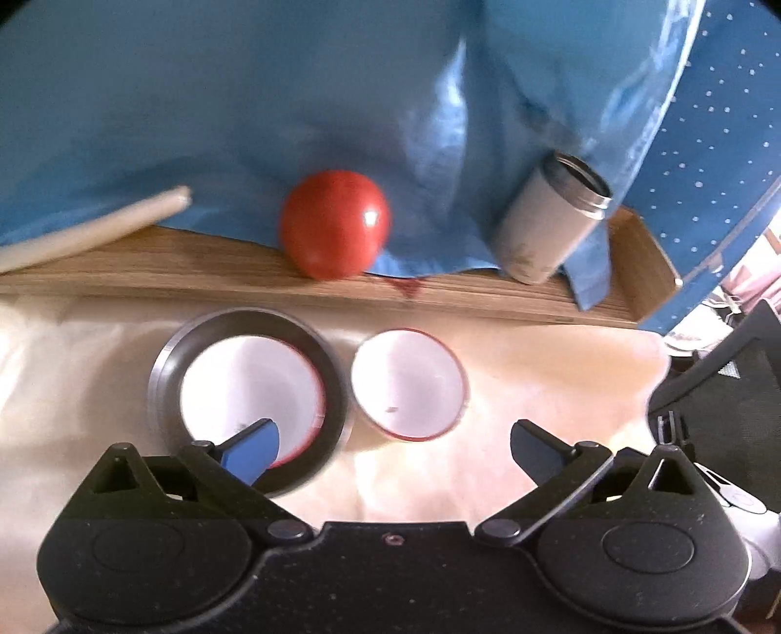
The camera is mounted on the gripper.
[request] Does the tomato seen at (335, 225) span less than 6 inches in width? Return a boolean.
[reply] True
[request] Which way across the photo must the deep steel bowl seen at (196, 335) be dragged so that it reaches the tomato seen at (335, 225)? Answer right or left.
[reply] Right.
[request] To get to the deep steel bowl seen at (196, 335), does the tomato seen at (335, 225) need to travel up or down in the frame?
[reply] Down.
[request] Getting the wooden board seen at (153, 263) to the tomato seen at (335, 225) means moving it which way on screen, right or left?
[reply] Right.
